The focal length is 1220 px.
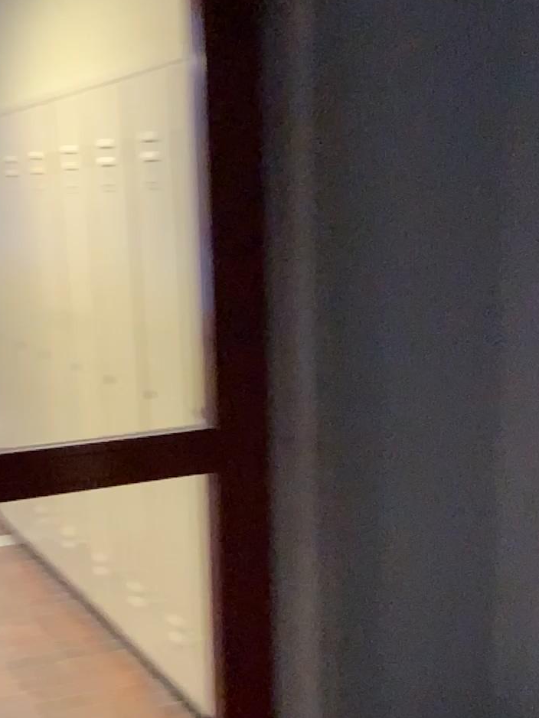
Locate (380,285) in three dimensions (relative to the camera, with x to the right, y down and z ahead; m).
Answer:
(0.22, -0.15, 2.48)

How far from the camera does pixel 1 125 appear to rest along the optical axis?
15.7ft

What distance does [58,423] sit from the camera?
14.5 feet

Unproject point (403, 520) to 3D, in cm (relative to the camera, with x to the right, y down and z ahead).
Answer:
(29, 35, 258)

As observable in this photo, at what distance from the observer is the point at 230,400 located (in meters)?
2.38

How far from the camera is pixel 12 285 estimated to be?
4.86 m

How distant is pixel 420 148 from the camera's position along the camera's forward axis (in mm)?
2509

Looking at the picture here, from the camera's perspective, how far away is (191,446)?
2.38 metres

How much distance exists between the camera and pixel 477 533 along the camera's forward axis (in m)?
2.69

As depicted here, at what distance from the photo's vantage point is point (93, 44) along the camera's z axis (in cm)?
374

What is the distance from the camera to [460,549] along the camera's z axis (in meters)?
2.68

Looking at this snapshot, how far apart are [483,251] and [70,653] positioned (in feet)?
7.44

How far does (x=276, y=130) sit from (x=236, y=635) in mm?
994

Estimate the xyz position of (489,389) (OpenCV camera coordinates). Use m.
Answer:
(0.48, 0.07, 2.64)
